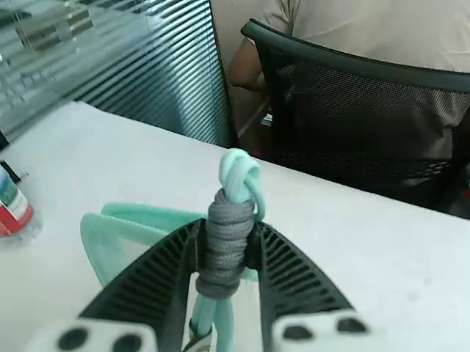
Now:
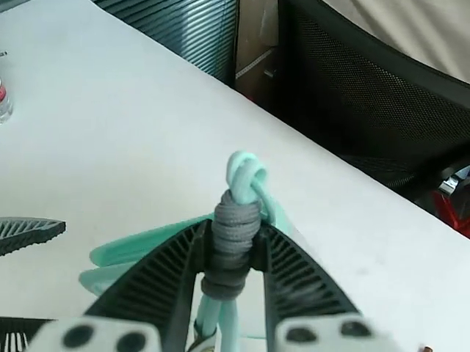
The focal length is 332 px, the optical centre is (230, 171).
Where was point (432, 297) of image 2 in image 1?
out of view
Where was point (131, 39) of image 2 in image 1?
[134, 131]
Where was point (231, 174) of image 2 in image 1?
moved
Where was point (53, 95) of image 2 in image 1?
[74, 200]
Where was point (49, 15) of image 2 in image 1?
[60, 132]
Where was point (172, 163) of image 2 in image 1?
hidden
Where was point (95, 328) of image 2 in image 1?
on the gripper
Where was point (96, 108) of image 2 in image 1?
[114, 201]
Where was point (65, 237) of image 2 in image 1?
hidden
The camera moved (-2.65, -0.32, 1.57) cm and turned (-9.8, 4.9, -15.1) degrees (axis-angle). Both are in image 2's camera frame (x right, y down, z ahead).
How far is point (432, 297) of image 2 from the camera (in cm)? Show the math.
In image 1: out of view, so can't triangulate
Estimated depth ≈ 43.0 cm
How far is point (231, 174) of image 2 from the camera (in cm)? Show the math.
In image 1: it moved, so can't triangulate
Estimated depth ≈ 13.5 cm
